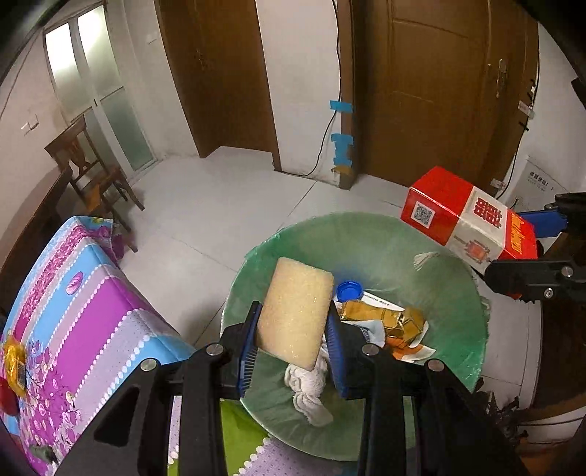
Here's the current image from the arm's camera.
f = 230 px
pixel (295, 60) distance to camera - 830 millimetres
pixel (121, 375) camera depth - 142 millimetres
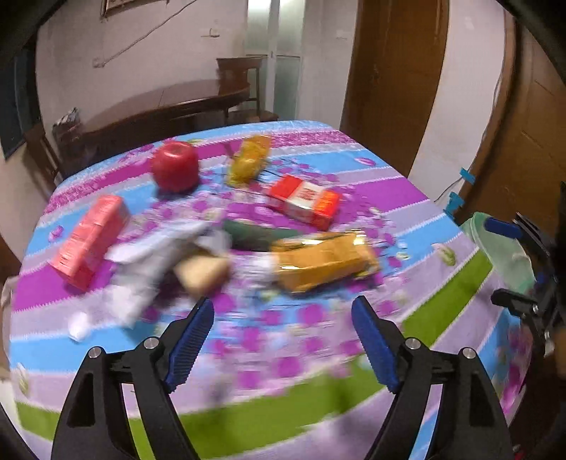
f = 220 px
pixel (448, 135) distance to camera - 1001 millimetres
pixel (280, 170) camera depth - 352 millimetres
